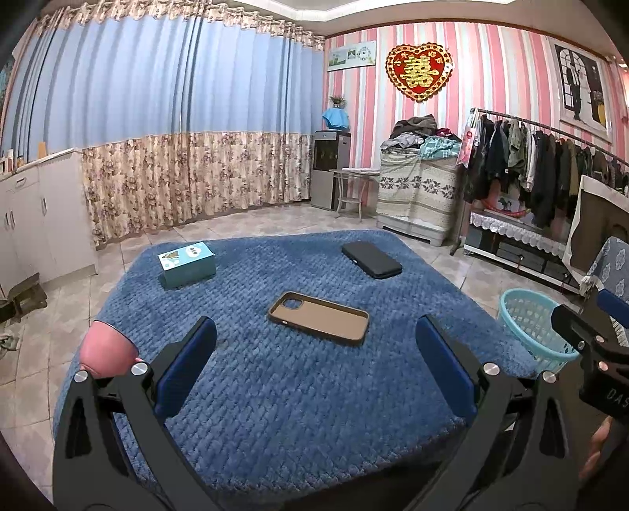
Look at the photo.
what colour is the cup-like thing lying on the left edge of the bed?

it's pink.

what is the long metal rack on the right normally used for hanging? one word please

clothes

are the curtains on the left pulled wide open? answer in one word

no

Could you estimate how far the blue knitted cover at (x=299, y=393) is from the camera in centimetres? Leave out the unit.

24.3

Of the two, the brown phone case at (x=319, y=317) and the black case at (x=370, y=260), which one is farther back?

black case

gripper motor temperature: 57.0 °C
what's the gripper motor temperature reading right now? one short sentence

the gripper motor is at 57.0 °C.

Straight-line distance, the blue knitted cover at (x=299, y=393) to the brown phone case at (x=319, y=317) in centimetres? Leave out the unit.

14.2

